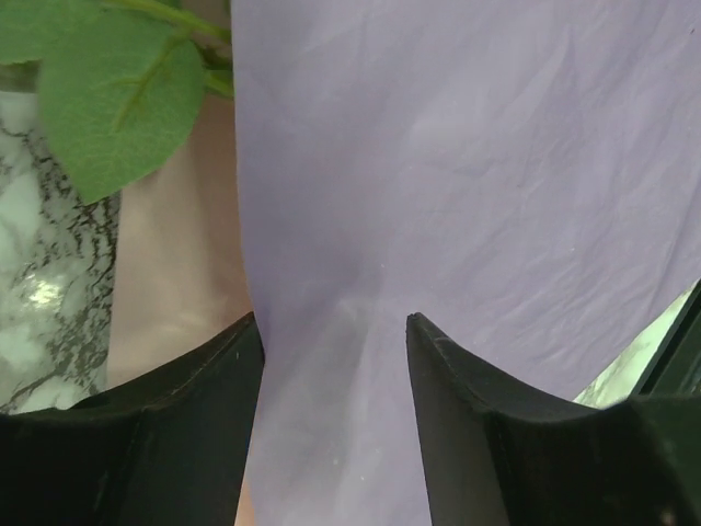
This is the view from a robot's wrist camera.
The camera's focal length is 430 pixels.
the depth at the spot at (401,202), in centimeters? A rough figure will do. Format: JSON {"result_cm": 18}
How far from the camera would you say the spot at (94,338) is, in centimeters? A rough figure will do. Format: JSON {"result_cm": 15}
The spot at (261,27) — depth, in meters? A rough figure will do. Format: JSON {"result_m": 0.13}
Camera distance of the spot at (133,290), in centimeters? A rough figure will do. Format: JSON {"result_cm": 15}
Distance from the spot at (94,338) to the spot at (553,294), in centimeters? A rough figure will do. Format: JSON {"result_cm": 23}
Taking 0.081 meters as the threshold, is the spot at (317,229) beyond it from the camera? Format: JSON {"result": true}
